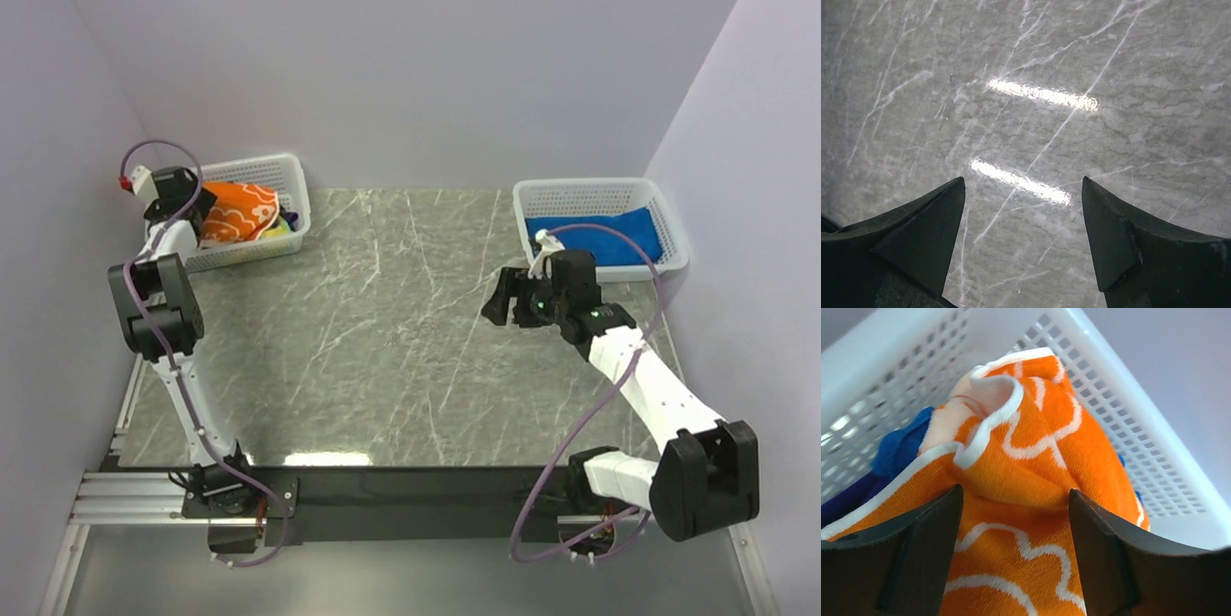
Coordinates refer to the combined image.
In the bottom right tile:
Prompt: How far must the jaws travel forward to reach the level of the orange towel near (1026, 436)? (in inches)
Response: About 0.6in along the axis.

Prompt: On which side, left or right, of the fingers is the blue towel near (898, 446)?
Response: Left!

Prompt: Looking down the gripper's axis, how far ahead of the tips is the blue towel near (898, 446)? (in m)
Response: Looks like 0.019m.

